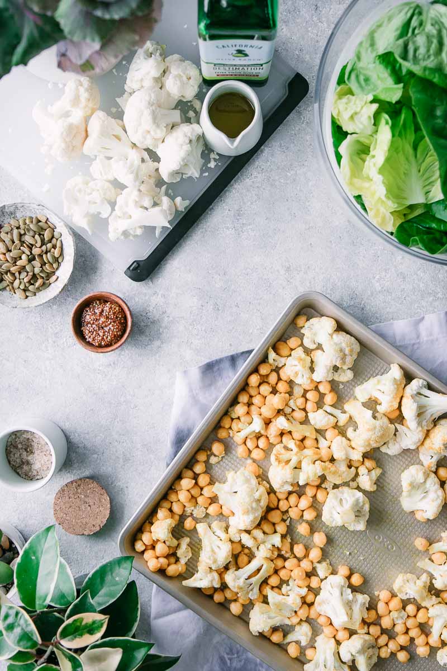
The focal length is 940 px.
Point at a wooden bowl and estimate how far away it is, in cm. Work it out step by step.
Location: (80, 314)
Edges: (80, 344), (118, 296)
Apparent size = √((118 − 80)² + (344 − 296)²) = 61 px
Real size ≈ 5.9 cm
Distance = focal length × real size ÷ apparent size = 940 × 5.9 ÷ 61 = 90.9 cm
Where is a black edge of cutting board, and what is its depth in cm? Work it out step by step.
Location: (219, 183)
Edges: (134, 279), (308, 83)
Apparent size = √((308 − 134)² + (279 − 83)²) = 262 px
Real size ≈ 25.0 cm
Distance = focal length × real size ÷ apparent size = 940 × 25.0 ÷ 262 = 89.7 cm
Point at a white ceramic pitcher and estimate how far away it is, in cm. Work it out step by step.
Location: (221, 137)
Edges: (231, 80), (231, 155)
Apparent size = 155 − 80 = 75 px
Real size ≈ 6.9 cm
Distance = focal length × real size ÷ apparent size = 940 × 6.9 ÷ 75 = 86.5 cm
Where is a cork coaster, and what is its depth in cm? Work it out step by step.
Location: (81, 506)
Edges: (64, 529), (98, 484)
Apparent size = √((98 − 64)² + (529 − 484)²) = 56 px
Real size ≈ 5.4 cm
Distance = focal length × real size ÷ apparent size = 940 × 5.4 ÷ 56 = 90.6 cm
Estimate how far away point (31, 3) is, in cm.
70.5
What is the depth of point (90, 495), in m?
0.904
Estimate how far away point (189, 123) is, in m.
0.889
